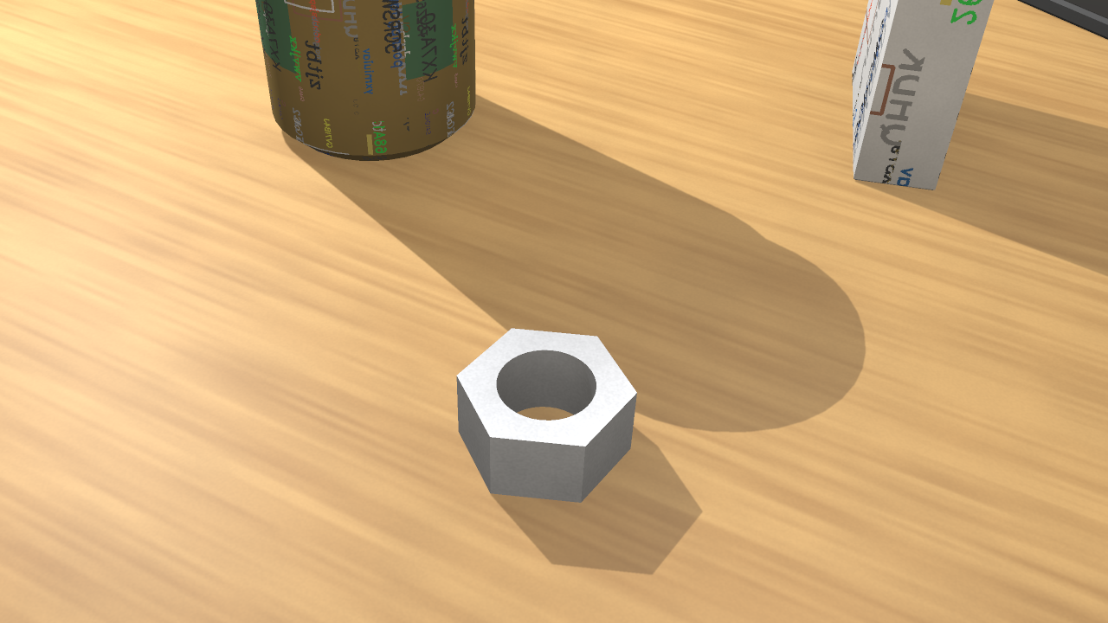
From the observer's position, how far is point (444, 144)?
389 millimetres

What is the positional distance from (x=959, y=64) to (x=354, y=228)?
0.20 m

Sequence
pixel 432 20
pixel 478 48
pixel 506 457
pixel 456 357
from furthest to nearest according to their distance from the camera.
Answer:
pixel 478 48 > pixel 432 20 > pixel 456 357 > pixel 506 457

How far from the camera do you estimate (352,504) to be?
266 millimetres

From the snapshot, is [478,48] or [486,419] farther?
[478,48]

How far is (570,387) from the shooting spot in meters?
0.28

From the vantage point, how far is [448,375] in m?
0.30

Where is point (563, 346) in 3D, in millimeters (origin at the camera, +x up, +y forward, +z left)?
(-9, 281, -3)

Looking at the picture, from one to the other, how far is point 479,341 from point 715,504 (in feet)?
0.27

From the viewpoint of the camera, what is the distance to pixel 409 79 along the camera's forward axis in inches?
14.05

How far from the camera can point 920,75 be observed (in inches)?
13.82

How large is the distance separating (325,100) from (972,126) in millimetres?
236

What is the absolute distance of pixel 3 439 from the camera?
0.28 metres

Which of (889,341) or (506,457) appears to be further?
(889,341)

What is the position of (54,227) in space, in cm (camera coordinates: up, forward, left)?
(2.6, 34.5, 15.6)

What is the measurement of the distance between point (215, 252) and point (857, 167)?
213mm

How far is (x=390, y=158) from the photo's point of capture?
1.242ft

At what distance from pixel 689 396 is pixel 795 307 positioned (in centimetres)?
5.2

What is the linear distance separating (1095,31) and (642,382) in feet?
0.99

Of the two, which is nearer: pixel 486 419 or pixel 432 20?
pixel 486 419

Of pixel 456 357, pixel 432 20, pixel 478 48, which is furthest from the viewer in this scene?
pixel 478 48

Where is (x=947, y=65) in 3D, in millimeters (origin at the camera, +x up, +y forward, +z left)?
(77, 347, -124)

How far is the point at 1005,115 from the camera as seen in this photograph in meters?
0.42
